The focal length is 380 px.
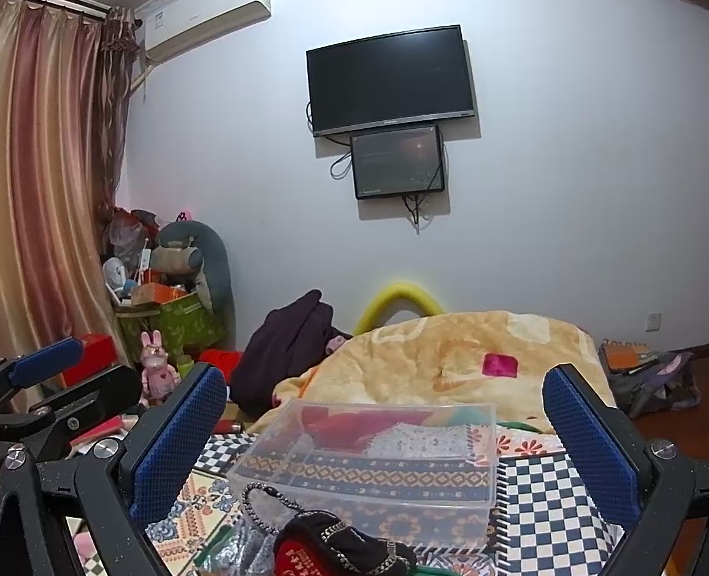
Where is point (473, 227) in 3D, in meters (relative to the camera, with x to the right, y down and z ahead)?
(0.524, -0.265, 1.600)

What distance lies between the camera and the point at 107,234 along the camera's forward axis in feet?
6.187

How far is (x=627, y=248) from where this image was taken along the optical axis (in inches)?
55.64

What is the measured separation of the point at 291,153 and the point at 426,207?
0.704 m

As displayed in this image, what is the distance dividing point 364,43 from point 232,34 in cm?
81.6

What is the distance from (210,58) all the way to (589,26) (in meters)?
1.992

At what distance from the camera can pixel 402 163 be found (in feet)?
5.058

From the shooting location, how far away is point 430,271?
170.0 centimetres

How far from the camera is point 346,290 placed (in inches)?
72.16

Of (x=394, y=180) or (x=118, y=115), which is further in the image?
(x=118, y=115)

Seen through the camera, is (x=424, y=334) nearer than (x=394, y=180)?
Yes

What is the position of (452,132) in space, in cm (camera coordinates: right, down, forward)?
(42.2, -67.9, 152.0)

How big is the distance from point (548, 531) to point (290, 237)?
1719mm

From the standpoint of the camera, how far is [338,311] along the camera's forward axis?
73.67 inches

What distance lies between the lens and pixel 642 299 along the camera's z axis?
144.2 cm

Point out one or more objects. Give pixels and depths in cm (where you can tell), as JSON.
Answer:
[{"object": "beige quilt", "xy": [454, 354], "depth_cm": 89.4}, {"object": "clear plastic bin", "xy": [375, 463]}, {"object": "silver mesh bag", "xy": [240, 549]}]

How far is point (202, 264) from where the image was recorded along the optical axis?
1845 millimetres

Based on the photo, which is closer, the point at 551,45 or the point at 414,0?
the point at 551,45
